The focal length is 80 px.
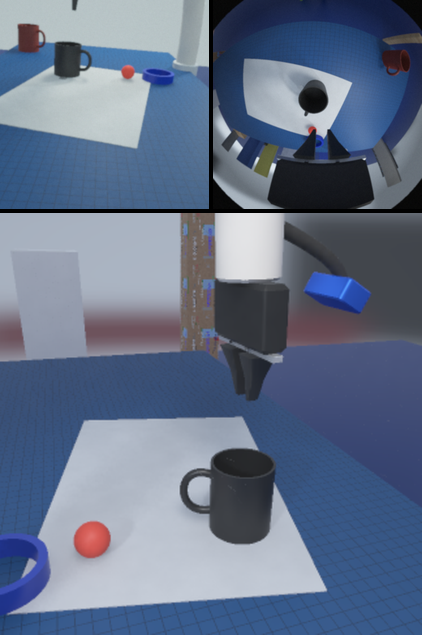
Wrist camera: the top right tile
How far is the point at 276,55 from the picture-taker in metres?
0.22

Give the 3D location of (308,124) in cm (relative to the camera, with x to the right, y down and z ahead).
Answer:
(-4.1, 9.2, 35.0)

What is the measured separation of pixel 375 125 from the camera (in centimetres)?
35.7

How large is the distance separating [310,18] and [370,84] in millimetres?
1306

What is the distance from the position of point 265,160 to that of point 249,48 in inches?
77.42

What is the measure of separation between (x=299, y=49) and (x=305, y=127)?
1.055 feet

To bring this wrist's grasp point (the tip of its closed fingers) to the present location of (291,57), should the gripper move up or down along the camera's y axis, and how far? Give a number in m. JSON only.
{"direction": "up", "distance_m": 0.201}

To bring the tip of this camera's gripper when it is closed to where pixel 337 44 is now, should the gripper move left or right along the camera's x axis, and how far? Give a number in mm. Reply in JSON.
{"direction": "right", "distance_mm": 57}

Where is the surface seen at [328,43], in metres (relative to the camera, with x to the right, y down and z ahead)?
(0.035, -0.194, 0.201)

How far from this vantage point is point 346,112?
0.32 meters

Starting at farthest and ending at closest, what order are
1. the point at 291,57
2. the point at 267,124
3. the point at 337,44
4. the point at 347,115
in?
1. the point at 267,124
2. the point at 347,115
3. the point at 291,57
4. the point at 337,44

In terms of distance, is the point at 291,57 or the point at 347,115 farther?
the point at 347,115

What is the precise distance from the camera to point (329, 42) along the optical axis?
198 millimetres

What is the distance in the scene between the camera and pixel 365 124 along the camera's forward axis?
348mm

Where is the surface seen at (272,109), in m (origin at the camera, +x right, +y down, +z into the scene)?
(-0.205, 0.023, 0.319)

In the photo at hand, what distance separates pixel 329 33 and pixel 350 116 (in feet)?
1.09

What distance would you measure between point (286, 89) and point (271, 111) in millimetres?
139

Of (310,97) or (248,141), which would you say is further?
(248,141)

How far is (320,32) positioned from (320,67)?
123 mm

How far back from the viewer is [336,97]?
0.29 meters

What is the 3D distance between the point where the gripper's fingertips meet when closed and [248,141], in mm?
1621

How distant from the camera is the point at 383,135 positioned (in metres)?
1.78

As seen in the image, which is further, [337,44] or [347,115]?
[347,115]

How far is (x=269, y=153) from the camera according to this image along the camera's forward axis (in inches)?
53.06

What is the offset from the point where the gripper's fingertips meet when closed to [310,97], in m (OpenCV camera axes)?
(-0.031, -0.069, 0.161)

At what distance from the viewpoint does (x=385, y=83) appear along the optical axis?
247 millimetres

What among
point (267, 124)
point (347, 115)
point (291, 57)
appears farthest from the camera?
point (267, 124)
